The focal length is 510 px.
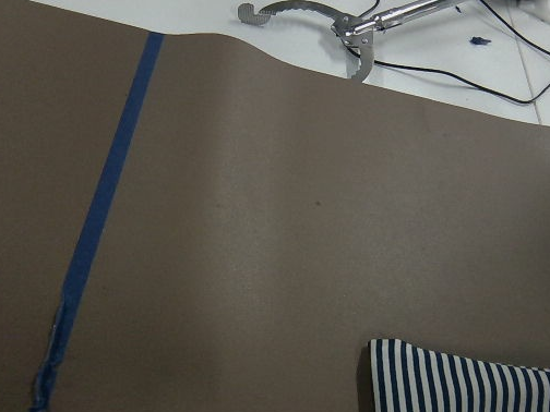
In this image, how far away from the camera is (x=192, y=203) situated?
291mm

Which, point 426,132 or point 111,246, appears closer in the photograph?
point 111,246

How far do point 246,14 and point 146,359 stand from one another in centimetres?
40.3

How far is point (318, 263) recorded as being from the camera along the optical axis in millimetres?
288

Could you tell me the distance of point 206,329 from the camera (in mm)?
254

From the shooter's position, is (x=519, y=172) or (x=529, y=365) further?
(x=519, y=172)

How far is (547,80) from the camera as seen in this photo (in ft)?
2.031

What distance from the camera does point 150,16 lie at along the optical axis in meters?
0.519

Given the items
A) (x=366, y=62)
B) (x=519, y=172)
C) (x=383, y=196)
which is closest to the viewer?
(x=383, y=196)

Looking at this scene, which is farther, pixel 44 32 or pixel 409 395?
pixel 44 32

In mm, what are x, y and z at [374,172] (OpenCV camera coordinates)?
(66, -22, 333)

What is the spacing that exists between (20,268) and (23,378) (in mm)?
53

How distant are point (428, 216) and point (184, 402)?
186mm

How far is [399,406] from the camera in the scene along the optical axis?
253 mm

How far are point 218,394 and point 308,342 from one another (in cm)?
5.2

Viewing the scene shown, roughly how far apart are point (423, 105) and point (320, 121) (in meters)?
0.090

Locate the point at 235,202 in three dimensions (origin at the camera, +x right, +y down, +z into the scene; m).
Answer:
(-0.023, -0.002, 0.298)

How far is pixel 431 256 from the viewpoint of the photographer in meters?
0.307

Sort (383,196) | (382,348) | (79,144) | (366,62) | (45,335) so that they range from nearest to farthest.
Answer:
(45,335) → (382,348) → (79,144) → (383,196) → (366,62)

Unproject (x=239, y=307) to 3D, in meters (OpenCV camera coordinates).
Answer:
(-0.018, 0.053, 0.264)

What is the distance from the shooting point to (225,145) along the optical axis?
31.8 cm

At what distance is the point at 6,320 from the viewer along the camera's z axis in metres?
0.237

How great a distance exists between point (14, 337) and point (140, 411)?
0.066 meters
